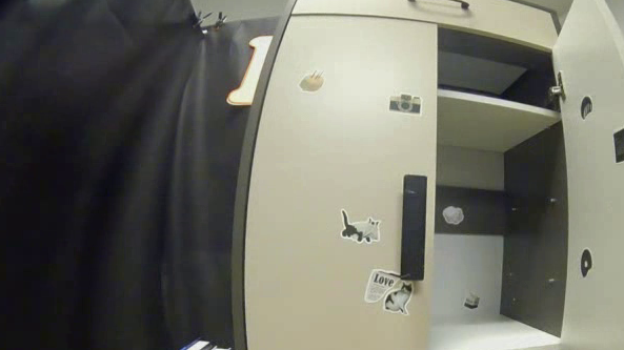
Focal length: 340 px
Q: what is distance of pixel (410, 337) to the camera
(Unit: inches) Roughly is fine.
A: Its depth is about 14 inches.
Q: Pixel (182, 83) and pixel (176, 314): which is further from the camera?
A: Pixel (182, 83) is further away.
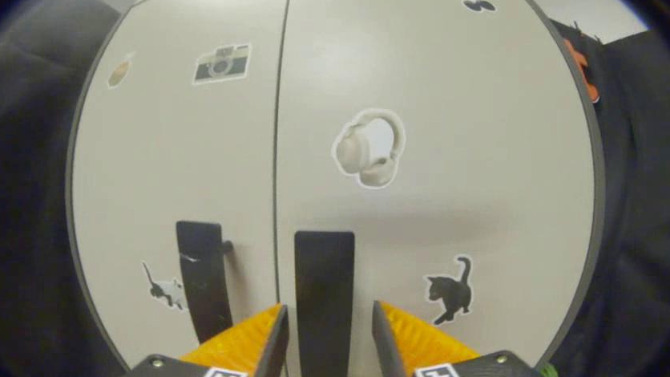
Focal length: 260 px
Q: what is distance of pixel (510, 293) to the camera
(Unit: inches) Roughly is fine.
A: Its depth is about 6 inches.
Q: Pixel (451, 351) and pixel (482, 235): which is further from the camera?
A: Pixel (482, 235) is further away.
